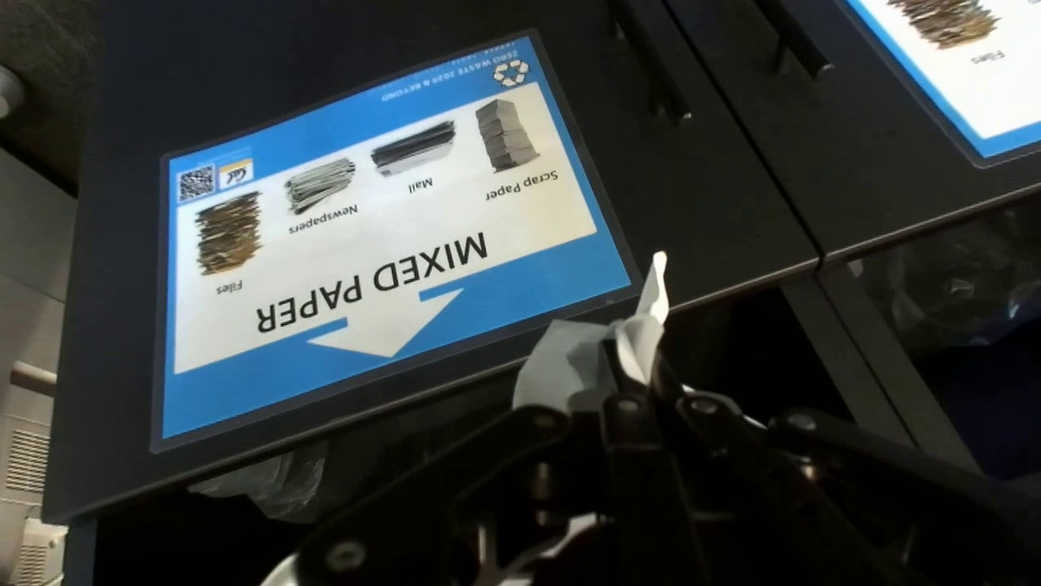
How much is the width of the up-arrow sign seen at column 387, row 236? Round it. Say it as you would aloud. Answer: twenty-eight centimetres
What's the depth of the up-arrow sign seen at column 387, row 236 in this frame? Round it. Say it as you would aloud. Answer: thirty-seven centimetres
